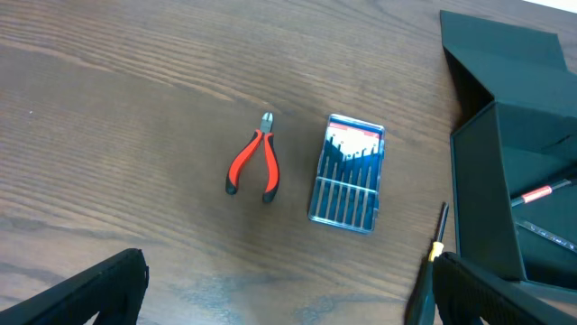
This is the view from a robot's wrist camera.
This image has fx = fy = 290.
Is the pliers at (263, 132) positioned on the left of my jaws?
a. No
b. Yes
b
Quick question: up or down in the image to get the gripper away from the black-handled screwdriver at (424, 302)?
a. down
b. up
b
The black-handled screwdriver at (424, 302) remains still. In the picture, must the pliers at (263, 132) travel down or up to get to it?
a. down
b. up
a
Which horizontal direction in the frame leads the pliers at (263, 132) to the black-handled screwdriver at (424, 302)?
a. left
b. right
b
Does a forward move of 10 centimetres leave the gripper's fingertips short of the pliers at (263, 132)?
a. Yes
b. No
a
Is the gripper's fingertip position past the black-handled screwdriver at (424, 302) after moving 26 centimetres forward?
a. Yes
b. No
a
